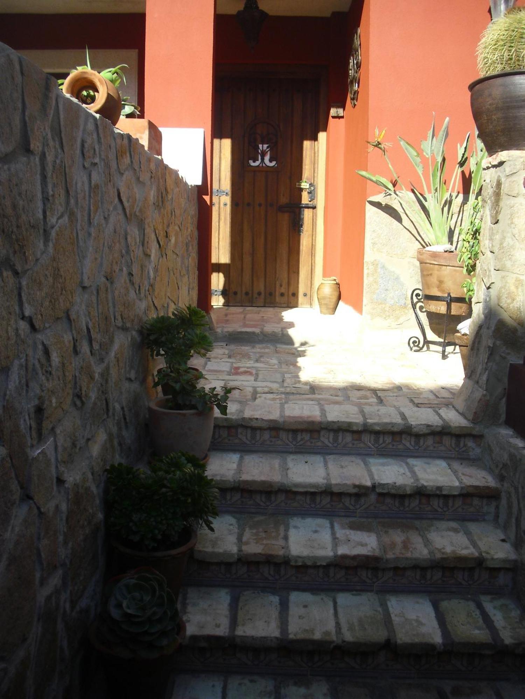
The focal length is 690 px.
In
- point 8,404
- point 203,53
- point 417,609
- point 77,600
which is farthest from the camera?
point 203,53

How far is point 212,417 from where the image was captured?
2.66m

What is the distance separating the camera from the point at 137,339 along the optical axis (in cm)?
259

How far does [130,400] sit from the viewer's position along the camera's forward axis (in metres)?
2.48

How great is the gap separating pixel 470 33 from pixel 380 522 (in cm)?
344

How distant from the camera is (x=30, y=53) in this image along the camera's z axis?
19.1 ft

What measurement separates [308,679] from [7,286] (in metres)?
1.55

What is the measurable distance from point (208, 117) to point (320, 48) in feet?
5.51

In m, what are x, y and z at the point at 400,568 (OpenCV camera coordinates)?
(0.48, 0.76, 2.39)

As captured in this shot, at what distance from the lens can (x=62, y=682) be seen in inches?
69.2

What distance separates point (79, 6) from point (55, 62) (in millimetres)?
503

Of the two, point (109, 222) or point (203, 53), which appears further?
point (203, 53)

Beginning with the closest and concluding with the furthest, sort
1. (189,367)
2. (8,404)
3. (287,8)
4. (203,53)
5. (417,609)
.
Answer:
(8,404) → (417,609) → (189,367) → (203,53) → (287,8)

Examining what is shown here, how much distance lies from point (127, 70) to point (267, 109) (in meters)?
1.24

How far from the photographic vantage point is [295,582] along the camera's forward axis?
240 cm

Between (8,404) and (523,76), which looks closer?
(8,404)

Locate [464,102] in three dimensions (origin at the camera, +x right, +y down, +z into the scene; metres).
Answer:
(1.32, -1.62, 4.53)

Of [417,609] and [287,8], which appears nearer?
[417,609]

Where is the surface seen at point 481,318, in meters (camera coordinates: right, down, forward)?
(0.93, -0.13, 2.93)

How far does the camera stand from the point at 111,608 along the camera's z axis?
1.83 metres

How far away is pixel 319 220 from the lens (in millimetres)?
6008

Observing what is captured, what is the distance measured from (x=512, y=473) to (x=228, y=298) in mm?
3889

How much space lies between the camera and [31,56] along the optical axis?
5812mm
